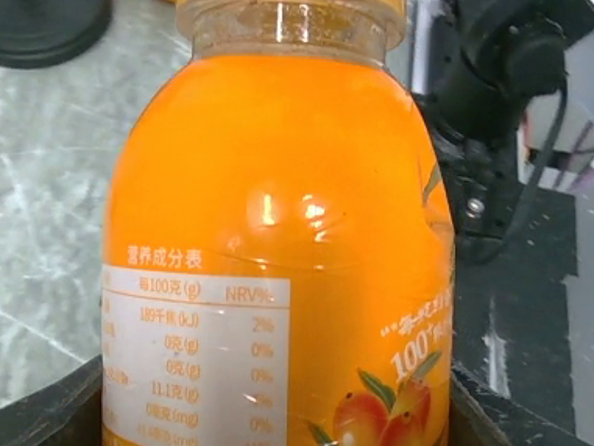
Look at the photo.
Prompt: what depth is point (354, 123) at
Give it in cm. Return JSON.
Response: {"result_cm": 9.0}

Prompt: Is distance camera to point (554, 438) smaller than 10 centimeters? Return JSON.
Response: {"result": true}

Prompt: Distance of point (52, 261) from the lens in cm? Return JSON.
Response: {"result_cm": 37.4}

Prompt: Looking at this photo, is point (498, 56) farther from the camera than point (183, 244)? Return JSON.
Response: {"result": true}

Prompt: Tell me how far it is between point (183, 244) and point (225, 219). Give it in cm. Return JSON.
Response: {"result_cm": 0.7}

Prompt: Tell me how far into the scene point (387, 130) sits, measured from the camera. Give it in cm. Return JSON.
Response: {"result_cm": 9.3}

